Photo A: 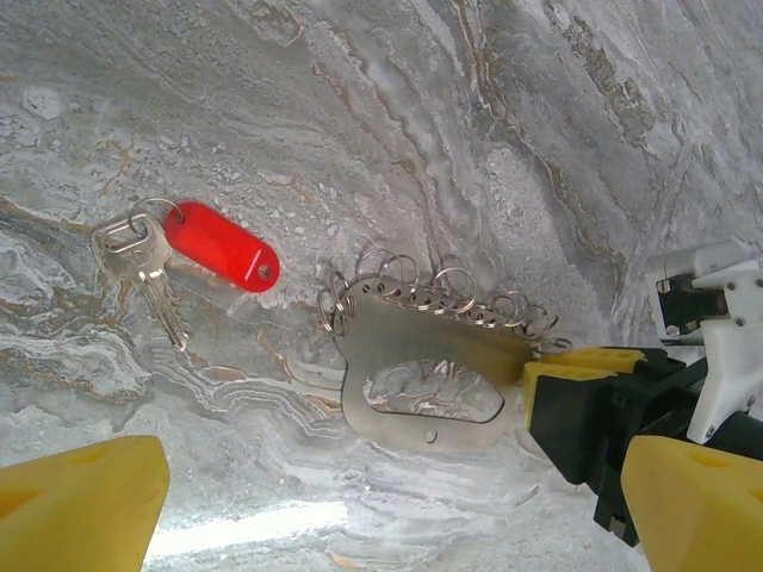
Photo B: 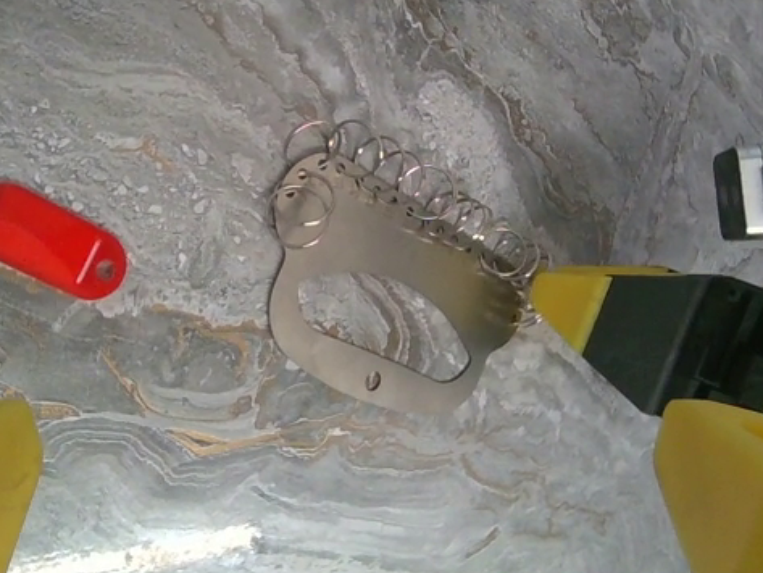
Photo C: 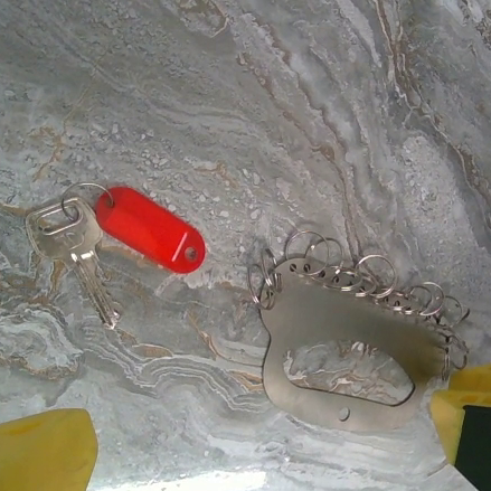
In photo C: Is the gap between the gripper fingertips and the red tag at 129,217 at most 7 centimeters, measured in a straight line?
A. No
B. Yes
A
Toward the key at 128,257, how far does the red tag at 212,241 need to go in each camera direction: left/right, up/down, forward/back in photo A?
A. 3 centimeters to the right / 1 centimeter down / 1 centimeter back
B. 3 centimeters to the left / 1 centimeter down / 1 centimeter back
B
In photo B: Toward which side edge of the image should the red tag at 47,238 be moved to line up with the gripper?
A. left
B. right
B
